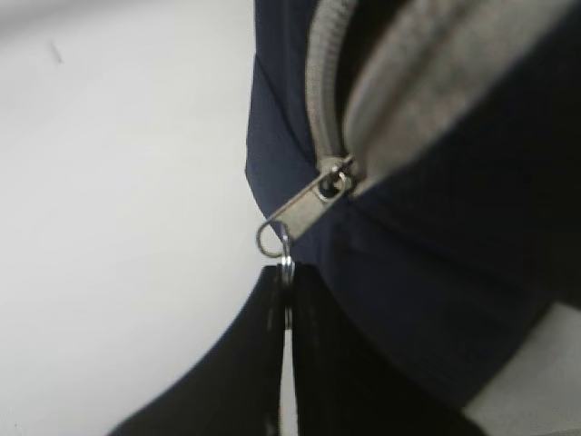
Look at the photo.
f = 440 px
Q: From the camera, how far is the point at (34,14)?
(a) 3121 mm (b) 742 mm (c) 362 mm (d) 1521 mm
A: (c) 362 mm
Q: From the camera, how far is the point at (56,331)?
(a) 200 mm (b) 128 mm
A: (a) 200 mm
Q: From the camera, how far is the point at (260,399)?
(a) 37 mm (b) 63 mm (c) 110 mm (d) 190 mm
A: (b) 63 mm
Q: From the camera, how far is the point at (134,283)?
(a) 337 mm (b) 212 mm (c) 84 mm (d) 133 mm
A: (b) 212 mm
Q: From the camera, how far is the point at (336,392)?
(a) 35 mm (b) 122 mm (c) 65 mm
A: (c) 65 mm
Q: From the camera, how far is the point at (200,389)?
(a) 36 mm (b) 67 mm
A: (b) 67 mm
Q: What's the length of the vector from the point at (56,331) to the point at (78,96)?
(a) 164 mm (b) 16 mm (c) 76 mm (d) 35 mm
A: (a) 164 mm
